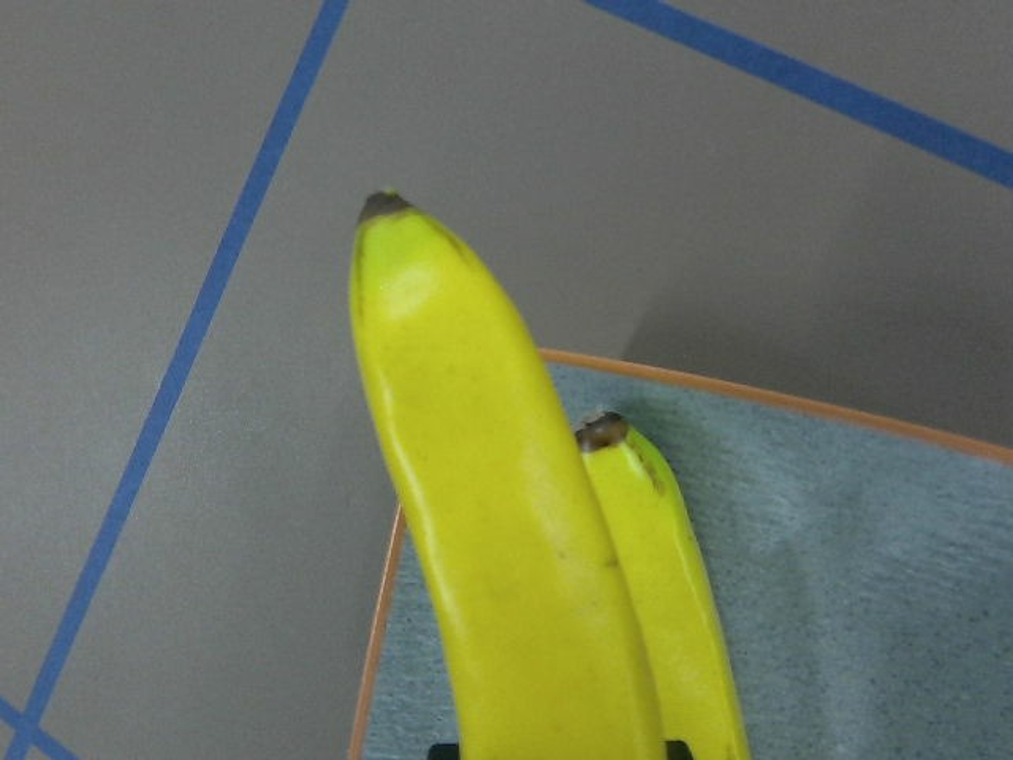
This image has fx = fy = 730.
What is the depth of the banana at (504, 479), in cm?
13.2
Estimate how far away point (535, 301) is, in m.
0.273
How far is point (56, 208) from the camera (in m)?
0.325
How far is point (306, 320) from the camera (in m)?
0.298
